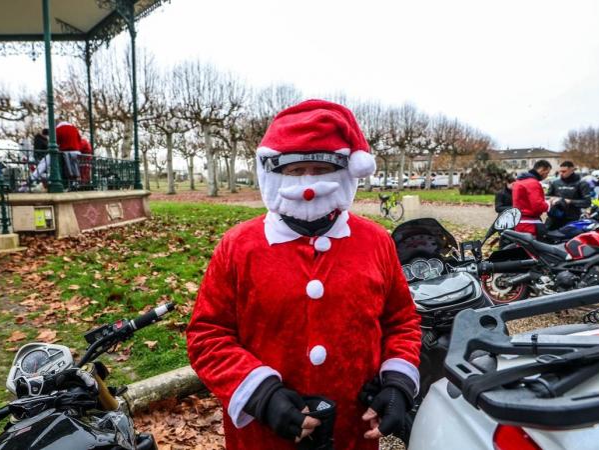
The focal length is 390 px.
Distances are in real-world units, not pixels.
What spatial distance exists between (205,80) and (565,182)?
2405 centimetres

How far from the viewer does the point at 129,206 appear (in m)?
11.2

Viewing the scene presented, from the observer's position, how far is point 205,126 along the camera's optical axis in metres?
27.8

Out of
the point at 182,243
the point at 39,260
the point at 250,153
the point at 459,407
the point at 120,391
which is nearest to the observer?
the point at 459,407

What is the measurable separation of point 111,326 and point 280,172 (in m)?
1.03

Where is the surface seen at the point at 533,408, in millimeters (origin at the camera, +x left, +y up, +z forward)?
(-479, -375, 797)

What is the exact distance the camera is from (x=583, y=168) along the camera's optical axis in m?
56.7

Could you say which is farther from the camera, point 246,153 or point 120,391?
point 246,153

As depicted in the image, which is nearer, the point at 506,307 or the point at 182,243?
the point at 506,307

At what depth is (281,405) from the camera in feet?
4.22

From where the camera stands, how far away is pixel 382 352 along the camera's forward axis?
162cm

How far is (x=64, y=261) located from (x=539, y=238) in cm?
783

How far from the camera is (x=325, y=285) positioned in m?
1.44

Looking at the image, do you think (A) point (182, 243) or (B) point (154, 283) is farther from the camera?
(A) point (182, 243)

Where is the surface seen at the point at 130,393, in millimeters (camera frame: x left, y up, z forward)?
(1248, -1242, 2937)

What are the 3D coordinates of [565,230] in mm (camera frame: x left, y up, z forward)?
(-4288, -87, 6261)

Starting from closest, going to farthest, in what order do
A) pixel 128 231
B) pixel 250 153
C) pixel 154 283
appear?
pixel 154 283 < pixel 128 231 < pixel 250 153

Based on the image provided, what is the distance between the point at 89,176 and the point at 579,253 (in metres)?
10.6

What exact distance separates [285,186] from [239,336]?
0.61 metres

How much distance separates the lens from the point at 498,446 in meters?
1.00

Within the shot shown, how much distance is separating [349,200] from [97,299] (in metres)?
4.33

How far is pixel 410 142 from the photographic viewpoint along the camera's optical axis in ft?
127

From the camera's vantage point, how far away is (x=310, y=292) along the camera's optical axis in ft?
4.62
